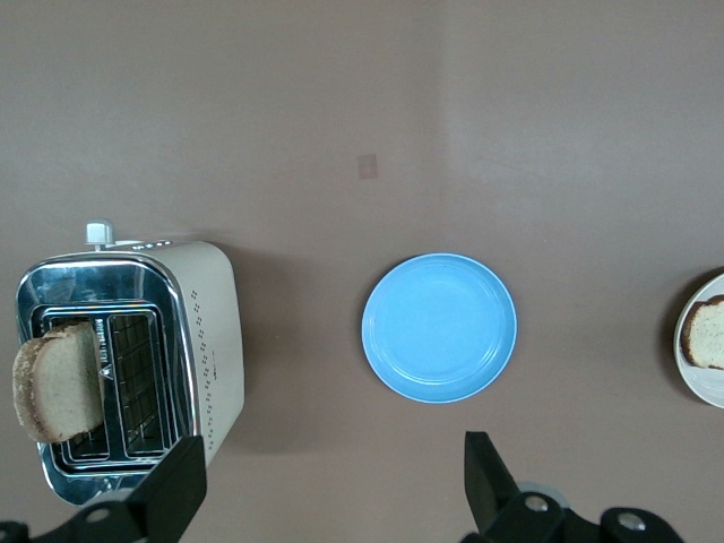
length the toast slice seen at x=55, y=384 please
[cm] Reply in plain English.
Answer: The estimated length of the toast slice seen at x=55, y=384 is 9.8 cm.
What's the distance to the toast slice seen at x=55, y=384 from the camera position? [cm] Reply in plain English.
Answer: In camera coordinates, the toast slice seen at x=55, y=384 has a depth of 37.3 cm.
